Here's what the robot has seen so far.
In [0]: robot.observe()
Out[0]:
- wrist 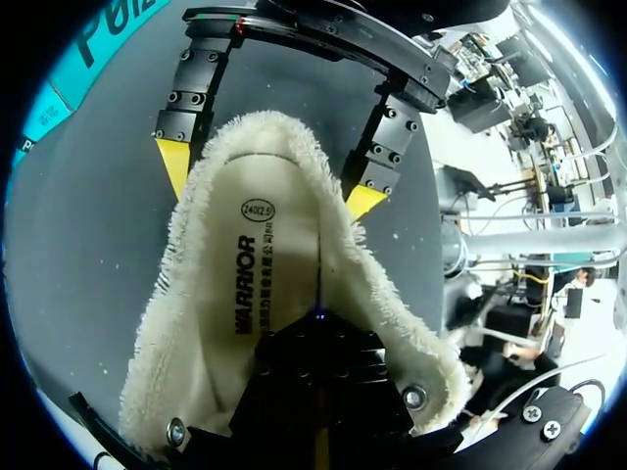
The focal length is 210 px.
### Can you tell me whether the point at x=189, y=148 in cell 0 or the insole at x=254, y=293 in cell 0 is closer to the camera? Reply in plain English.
Closer: the point at x=189, y=148 in cell 0

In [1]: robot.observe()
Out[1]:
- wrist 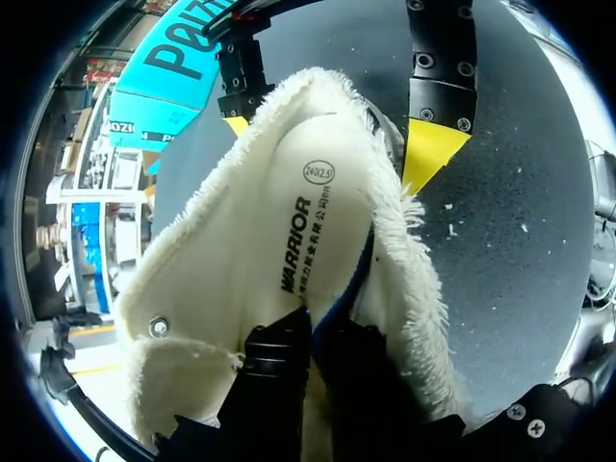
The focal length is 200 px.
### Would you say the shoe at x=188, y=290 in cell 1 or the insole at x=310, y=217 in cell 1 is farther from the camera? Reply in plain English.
That would be the insole.

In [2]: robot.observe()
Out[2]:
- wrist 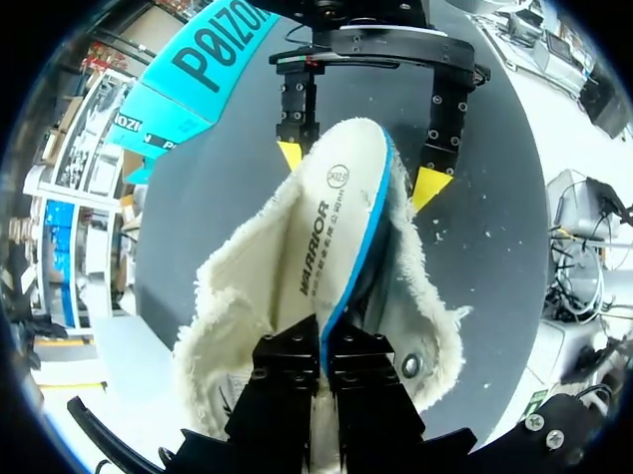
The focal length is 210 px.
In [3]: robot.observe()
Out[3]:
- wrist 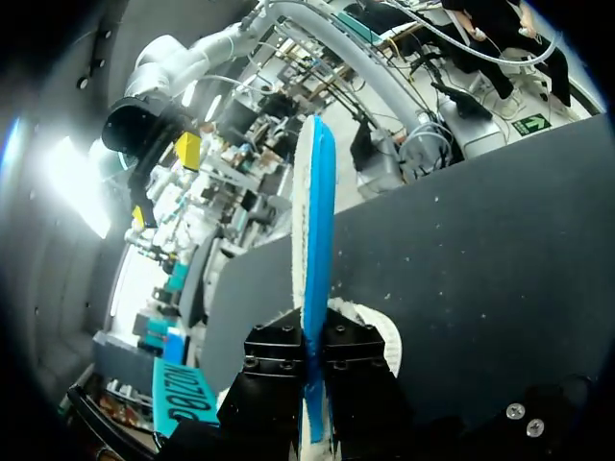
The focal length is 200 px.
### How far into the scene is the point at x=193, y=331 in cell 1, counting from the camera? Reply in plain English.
It's about 0.078 metres away.

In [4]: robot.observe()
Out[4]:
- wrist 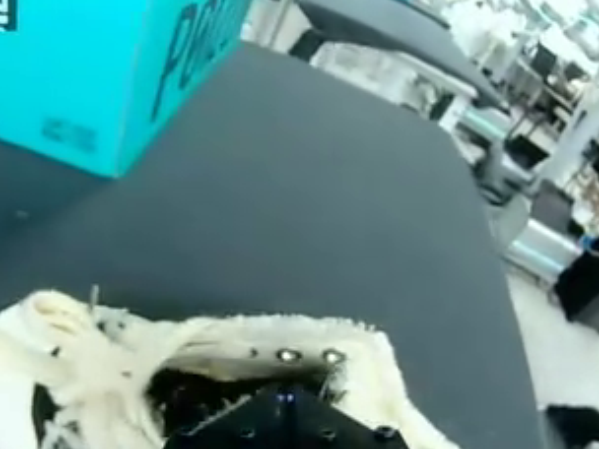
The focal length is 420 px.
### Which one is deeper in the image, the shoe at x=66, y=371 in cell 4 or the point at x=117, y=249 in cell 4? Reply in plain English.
That would be the point at x=117, y=249 in cell 4.

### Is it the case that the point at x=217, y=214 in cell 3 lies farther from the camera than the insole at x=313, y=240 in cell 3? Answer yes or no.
yes

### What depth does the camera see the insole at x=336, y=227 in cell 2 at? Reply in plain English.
0.106 metres.

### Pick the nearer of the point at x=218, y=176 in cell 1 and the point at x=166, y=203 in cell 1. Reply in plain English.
The point at x=218, y=176 in cell 1, by the look of it.

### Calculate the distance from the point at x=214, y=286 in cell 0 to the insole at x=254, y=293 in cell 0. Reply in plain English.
I'd say 0.022 metres.

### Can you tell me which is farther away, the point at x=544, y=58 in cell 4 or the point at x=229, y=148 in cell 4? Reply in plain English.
That's the point at x=544, y=58 in cell 4.

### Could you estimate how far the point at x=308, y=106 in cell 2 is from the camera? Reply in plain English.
Its depth is about 0.121 metres.

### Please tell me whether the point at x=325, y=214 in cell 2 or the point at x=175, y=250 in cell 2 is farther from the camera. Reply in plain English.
It's the point at x=175, y=250 in cell 2.

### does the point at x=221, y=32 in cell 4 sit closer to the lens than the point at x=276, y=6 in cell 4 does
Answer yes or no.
yes

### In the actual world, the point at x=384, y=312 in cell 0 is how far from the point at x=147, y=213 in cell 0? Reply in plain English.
They're about 0.144 metres apart.

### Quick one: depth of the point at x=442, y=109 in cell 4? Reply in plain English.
The point at x=442, y=109 in cell 4 sits about 1.306 metres away.

